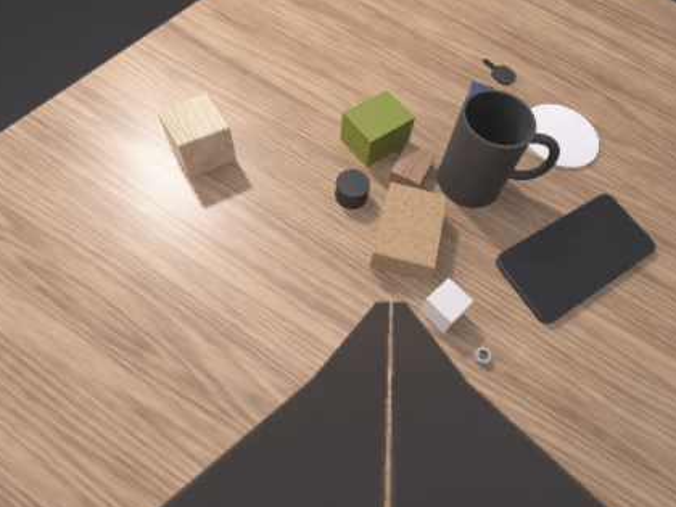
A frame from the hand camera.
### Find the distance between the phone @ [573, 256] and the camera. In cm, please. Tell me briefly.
The phone @ [573, 256] is at a depth of 44.1 cm.

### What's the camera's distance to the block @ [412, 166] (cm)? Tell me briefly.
Measured from the camera, the block @ [412, 166] is 47.0 cm away.

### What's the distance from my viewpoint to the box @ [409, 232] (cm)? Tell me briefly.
The distance between the lens and the box @ [409, 232] is 42.1 cm.

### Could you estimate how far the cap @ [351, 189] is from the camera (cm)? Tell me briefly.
Relative to the camera, the cap @ [351, 189] sits at a depth of 44.8 cm.

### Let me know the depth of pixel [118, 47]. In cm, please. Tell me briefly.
Pixel [118, 47] sits 144.2 cm from the camera.

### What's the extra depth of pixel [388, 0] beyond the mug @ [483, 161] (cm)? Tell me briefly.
Measured from the camera, pixel [388, 0] sits behind the mug @ [483, 161] by 19.9 cm.

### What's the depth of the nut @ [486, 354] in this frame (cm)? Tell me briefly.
From the lens, the nut @ [486, 354] is about 40.0 cm away.

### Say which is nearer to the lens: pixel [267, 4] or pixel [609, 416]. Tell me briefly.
Between pixel [267, 4] and pixel [609, 416], the one that comes first in depth is pixel [609, 416].

